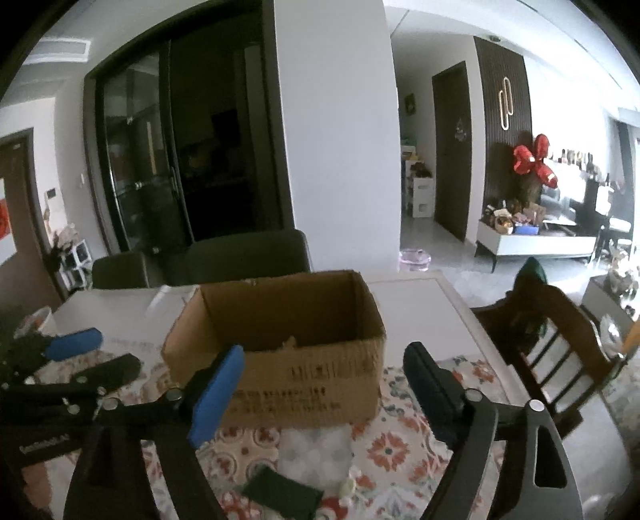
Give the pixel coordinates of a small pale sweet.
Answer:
(347, 486)

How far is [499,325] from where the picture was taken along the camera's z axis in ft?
1.643

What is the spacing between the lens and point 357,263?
147.4cm

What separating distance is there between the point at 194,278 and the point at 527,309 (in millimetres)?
902

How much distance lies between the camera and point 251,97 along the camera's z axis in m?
1.123

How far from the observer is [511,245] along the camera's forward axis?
1723mm

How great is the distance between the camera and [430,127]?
2.798m

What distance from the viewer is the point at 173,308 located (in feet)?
1.804

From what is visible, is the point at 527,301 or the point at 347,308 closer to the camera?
the point at 347,308

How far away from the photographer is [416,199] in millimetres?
3193

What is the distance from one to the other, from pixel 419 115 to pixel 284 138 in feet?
9.959

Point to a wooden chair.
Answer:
(560, 340)

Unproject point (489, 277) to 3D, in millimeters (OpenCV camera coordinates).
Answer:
(1490, 17, 1866)

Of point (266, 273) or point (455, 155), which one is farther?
point (455, 155)

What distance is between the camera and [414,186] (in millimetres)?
3108

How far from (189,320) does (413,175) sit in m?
3.632

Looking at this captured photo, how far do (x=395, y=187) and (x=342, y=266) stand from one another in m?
0.563

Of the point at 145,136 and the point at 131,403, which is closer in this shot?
the point at 131,403

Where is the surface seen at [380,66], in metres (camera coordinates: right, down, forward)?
(0.292, -1.080, 0.909)
